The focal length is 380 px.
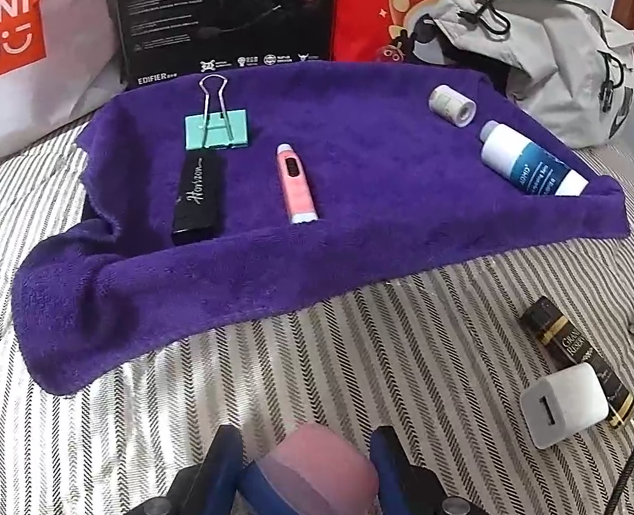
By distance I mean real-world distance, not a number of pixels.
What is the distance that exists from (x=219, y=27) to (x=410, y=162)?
0.237 metres

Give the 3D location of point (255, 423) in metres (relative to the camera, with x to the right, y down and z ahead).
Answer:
(-0.023, 0.060, 0.126)

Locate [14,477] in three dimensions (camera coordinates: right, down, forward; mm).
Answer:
(-127, 82, 97)

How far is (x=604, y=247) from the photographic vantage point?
219 millimetres

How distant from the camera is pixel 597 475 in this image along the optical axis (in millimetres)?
111

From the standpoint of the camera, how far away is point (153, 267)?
0.423 ft

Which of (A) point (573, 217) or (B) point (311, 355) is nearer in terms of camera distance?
(B) point (311, 355)

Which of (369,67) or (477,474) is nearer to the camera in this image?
(477,474)

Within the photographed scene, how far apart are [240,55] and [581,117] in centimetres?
34.9

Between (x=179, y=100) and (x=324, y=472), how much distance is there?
0.904ft

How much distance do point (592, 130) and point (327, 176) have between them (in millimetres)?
315

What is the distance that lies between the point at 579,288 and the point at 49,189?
0.368m

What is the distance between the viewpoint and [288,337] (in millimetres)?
152

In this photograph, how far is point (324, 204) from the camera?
0.207 meters

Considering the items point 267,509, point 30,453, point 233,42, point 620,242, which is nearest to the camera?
point 267,509

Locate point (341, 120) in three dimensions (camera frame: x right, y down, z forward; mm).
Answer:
(20, -110, 284)

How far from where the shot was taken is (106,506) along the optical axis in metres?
0.097

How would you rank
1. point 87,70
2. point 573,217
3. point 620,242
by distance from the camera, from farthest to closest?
point 87,70, point 620,242, point 573,217

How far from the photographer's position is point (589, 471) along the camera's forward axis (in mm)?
113

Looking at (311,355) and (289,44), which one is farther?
(289,44)

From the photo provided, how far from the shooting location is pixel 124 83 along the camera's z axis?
1.066 ft

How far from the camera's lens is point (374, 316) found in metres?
0.163
